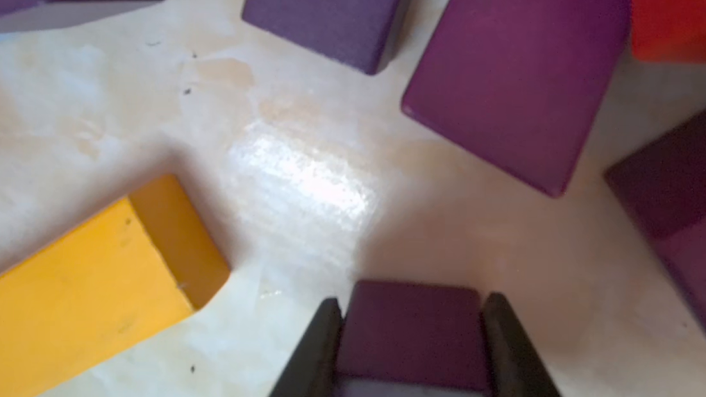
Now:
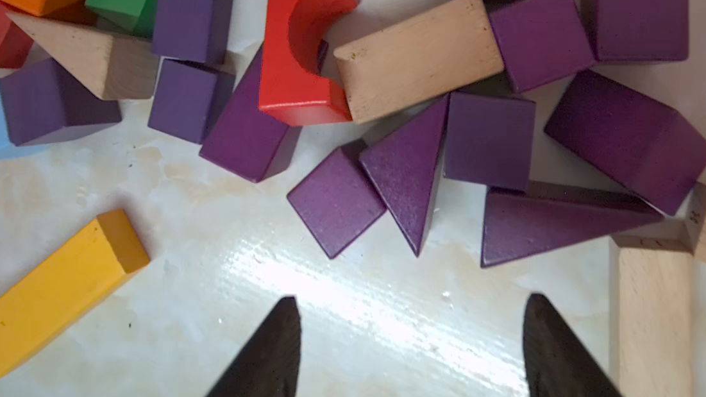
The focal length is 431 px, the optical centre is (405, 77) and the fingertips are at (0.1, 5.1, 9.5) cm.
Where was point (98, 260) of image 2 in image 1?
[134, 282]
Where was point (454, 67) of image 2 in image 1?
out of view
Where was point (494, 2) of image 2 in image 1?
out of view
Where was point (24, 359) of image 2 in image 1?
out of view
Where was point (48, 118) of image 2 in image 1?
out of view
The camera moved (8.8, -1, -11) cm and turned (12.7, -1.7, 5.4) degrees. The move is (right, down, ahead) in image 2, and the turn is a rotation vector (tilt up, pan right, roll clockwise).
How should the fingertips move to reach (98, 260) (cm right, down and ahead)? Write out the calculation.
Match in image 1: (134, 282)
Lens distortion: small
Corrected for the turn = (134, 282) rotated by (-12.7, 1.7, -5.4) degrees = (140, 439)
Disparity in y = 439 - 260 = 179 px
Pixels from centre = 439 - 77 = 362 px
Depth = (focal length * move down - pixels from centre * move ahead) / disparity = (431 * (-1) - 362 * (-11)) / 179 = (-431 - (-3982)) / 179 = 3551 / 179 = 19.8 cm
Right of the camera: about -14.2 cm
Down from the camera: about 7.9 cm
From the fingertips = (right, down, depth) - fingertips = (-14.2, 7.9, 19.8) - (0.1, 5.1, 9.5) = (-14.3, 2.8, 10.3) cm
If I closed now, would that point be between the fingertips? no
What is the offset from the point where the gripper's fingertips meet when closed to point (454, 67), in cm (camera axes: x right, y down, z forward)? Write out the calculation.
Match in image 1: out of view, so can't triangulate
Depth by eye: about 15.8 cm
Right of the camera = (x - centre x) * depth / focal length = (454 - 405) * 15.8 / 431 = 1.8 cm
Down from the camera = (y - centre y) * depth / focal length = (67 - 77) * 15.8 / 431 = -0.4 cm
From the fingertips = (right, down, depth) - fingertips = (1.8, -0.4, 15.8) - (0.1, 5.1, 9.5) = (1.7, -5.5, 6.3) cm
If I closed now, would that point be between the fingertips? no
